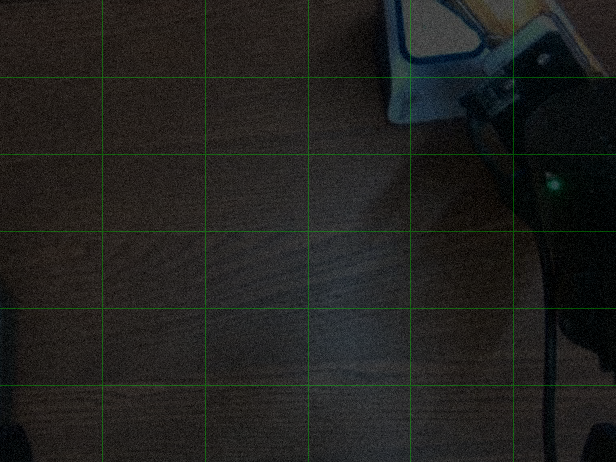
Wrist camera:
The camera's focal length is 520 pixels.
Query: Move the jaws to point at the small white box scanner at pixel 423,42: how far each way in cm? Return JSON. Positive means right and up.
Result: {"right_cm": 10.3, "up_cm": 5.1}
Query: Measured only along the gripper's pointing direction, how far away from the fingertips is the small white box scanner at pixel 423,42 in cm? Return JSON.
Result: {"estimate_cm": 39.6}
